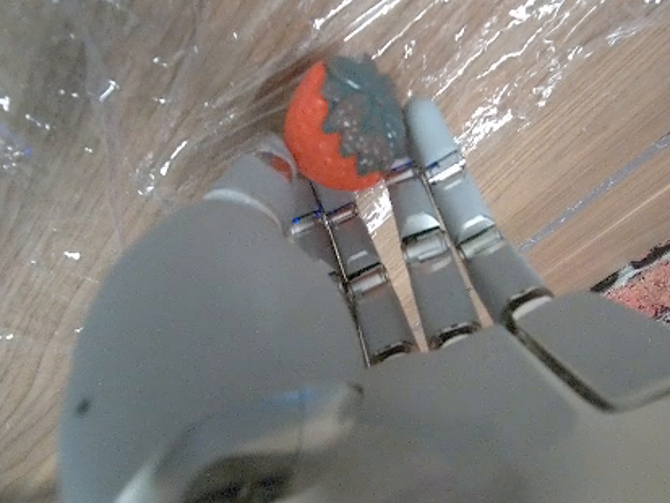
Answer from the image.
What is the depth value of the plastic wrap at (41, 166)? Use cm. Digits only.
14.5
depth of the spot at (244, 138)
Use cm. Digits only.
16.4
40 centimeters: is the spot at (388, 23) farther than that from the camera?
No.
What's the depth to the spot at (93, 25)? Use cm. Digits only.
12.1
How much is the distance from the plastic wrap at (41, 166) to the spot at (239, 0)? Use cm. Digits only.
9.4
